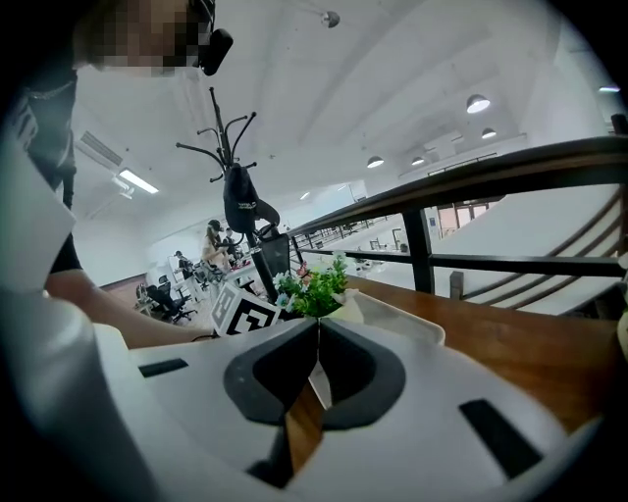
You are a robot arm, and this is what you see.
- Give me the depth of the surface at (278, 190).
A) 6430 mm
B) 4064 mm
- B
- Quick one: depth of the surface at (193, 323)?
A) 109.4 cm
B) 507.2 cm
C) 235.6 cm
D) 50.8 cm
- C
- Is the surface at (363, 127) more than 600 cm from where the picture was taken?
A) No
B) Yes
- A
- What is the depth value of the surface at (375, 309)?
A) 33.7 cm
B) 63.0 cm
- A
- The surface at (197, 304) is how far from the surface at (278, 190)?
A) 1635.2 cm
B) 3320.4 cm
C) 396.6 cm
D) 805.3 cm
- C
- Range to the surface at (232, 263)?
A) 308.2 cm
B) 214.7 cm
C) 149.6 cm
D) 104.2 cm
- B
